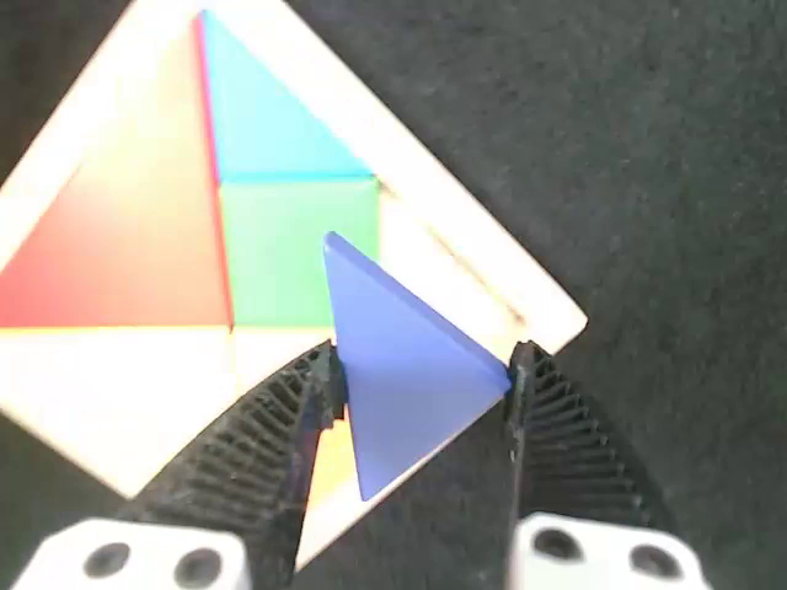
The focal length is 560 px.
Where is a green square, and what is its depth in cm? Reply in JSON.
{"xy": [289, 246], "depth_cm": 13.9}
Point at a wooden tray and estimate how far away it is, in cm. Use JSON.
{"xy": [541, 314], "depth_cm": 14.3}
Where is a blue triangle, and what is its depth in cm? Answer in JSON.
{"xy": [400, 350], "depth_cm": 12.0}
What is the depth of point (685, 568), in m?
0.073
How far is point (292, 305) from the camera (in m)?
0.144
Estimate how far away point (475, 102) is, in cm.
13.0
